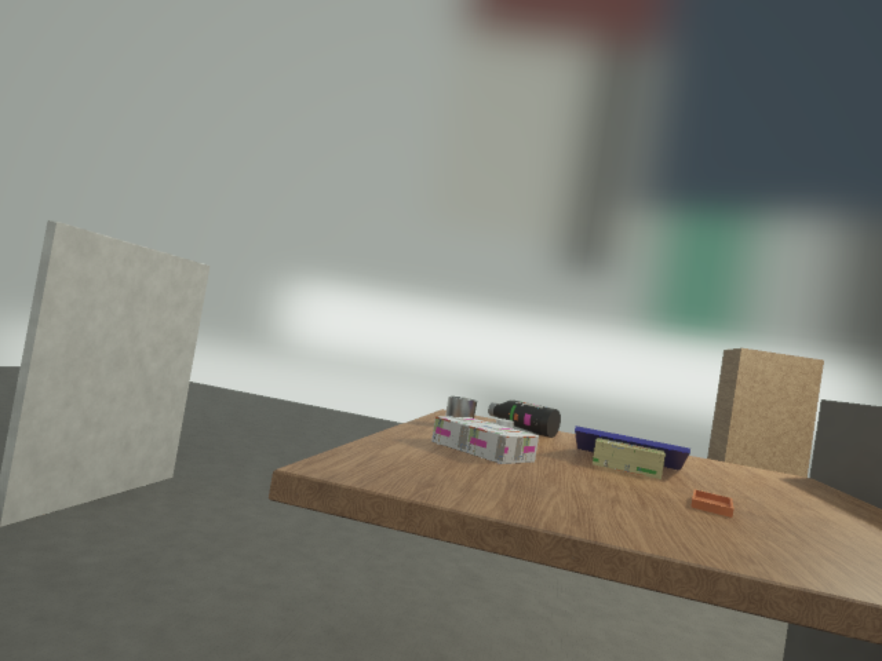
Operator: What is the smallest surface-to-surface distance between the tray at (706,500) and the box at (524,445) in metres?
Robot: 0.211 m
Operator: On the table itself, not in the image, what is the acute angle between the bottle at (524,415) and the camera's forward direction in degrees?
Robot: 51°
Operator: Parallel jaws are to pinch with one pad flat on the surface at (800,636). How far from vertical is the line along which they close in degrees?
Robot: 90°
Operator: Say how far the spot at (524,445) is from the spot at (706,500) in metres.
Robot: 0.241 m
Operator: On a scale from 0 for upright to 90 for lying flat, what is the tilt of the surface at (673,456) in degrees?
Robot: 68°
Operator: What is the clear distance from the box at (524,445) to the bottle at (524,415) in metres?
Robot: 0.259 m
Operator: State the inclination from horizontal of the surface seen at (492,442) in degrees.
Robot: 90°
